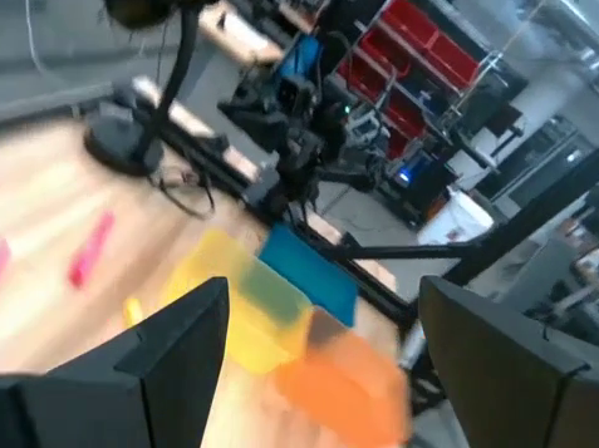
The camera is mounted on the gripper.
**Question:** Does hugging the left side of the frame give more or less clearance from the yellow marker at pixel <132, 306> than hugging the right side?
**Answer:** Less.

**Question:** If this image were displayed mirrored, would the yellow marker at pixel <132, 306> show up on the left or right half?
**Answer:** Right.

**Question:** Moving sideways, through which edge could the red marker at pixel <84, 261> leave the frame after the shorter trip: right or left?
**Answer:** Left.

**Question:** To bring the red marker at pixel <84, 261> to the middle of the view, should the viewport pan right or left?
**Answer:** Left.

